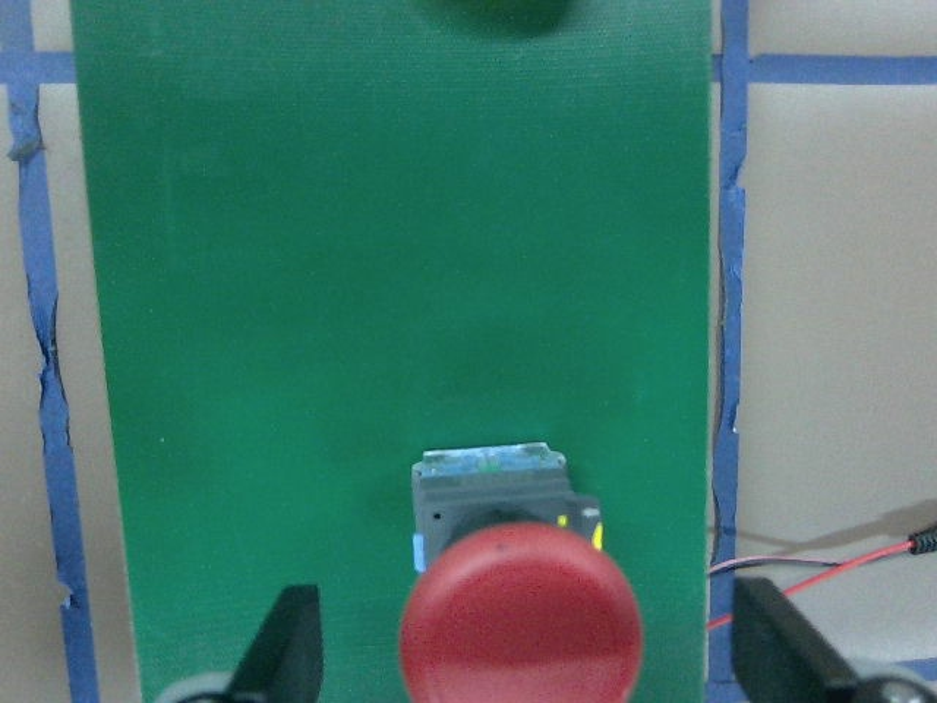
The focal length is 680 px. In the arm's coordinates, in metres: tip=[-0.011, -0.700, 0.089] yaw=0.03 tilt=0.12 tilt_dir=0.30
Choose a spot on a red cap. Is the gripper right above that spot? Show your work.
Red cap: at (521, 614)
Spot straight below the gripper: (521, 596)
Offset right in the image ≈ -0.003 m
Offset up in the image ≈ 0.003 m
Image right, in the arm's axes = (cos(yaw), sin(yaw)) = (cos(0.03), sin(0.03)) = (1.000, 0.030)
Image up, in the arm's axes = (-sin(yaw), cos(yaw)) = (-0.030, 1.000)
Move = offset right × image right + offset up × image up = -0.003 × (1.000, 0.030) + 0.003 × (-0.030, 1.000) = (-0.003, 0.003) m
Target = tip + move = (-0.011, -0.700) + (-0.003, 0.003) = (-0.014, -0.697) m
Length of the move = √((-0.003)² + 0.003²) = 0.004 m
Lined up (within 0.02 m)? 0.004 < 0.02, so yes
